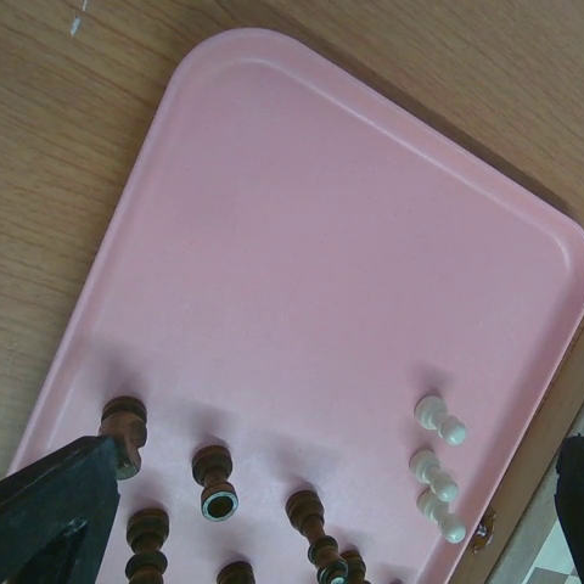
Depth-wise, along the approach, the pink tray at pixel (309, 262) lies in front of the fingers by 0.117 m.
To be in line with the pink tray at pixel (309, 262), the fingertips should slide 0.012 m to the left.
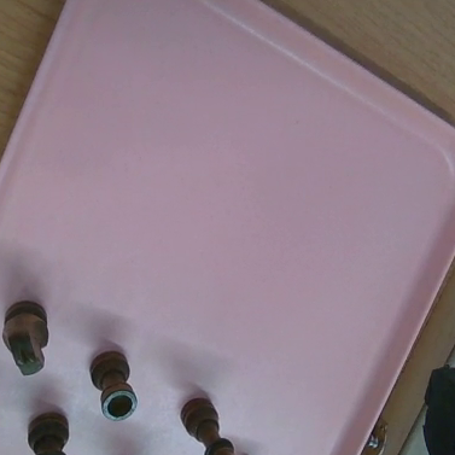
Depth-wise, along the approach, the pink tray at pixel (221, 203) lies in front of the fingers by 0.126 m.
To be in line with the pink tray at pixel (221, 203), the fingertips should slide 0.006 m to the right.
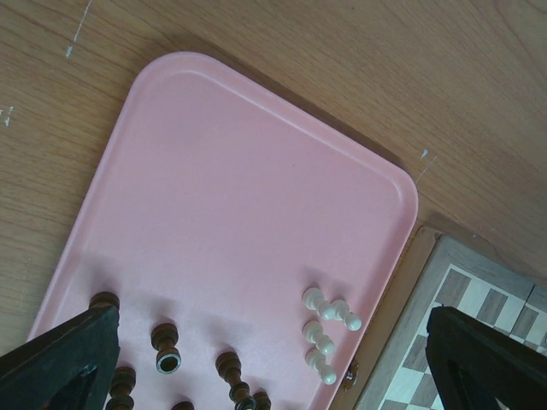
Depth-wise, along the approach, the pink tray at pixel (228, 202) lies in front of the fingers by 0.125 m.
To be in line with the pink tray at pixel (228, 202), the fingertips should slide 0.028 m to the left.
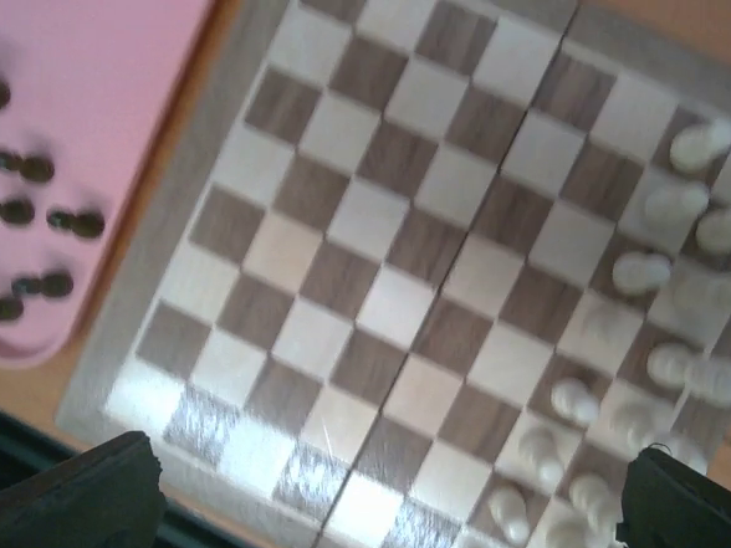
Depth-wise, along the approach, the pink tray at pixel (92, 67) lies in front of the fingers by 0.208 m.
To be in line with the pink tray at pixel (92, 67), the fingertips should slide 0.162 m to the left.
